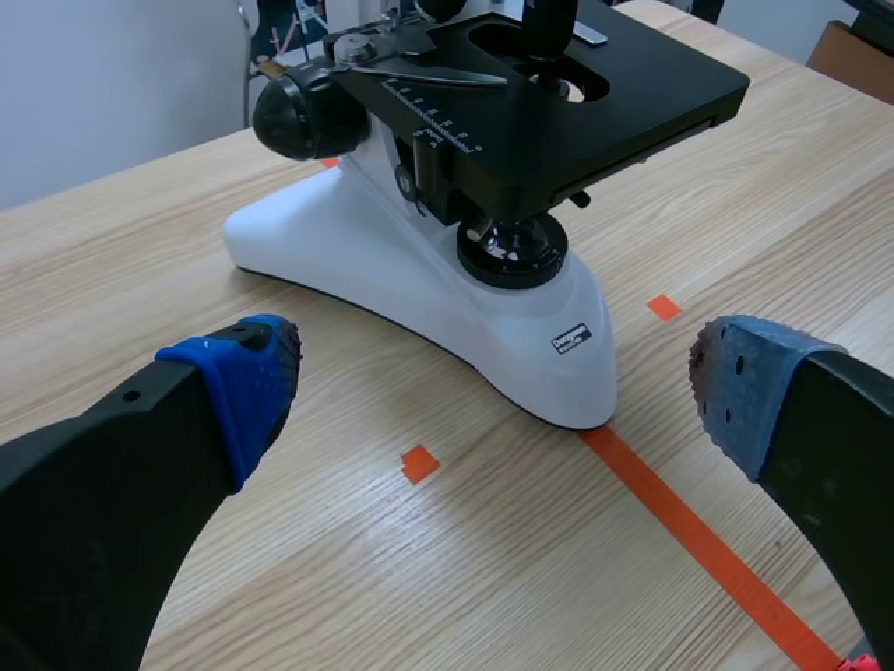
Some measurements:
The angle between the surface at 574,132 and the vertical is 88 degrees.
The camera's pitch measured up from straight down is 38 degrees.
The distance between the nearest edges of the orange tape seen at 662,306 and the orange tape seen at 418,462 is 7.7 in.
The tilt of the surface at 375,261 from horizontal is 36 degrees.
